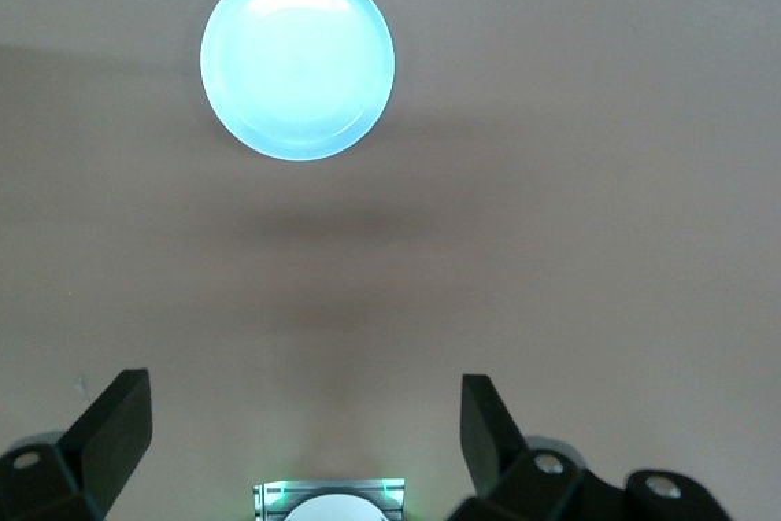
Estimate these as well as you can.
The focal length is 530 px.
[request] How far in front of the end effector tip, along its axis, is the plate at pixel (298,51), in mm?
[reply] Estimated 375 millimeters.
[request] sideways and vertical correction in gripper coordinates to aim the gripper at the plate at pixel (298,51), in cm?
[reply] You'd move 3.3 centimeters to the left and 15.7 centimeters up.
